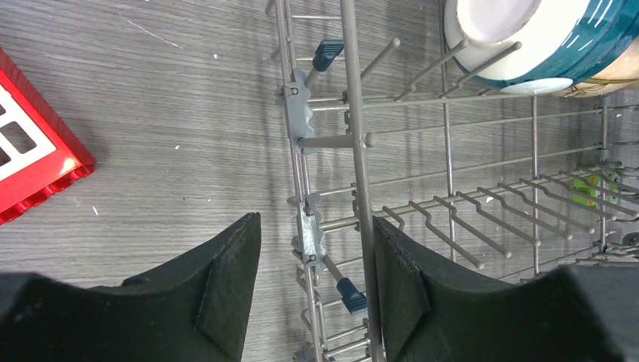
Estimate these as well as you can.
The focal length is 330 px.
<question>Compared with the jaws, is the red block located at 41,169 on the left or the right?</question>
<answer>left</answer>
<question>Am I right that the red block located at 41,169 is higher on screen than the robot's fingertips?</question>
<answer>yes</answer>
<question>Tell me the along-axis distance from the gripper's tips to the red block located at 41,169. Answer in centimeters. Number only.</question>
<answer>4.2</answer>
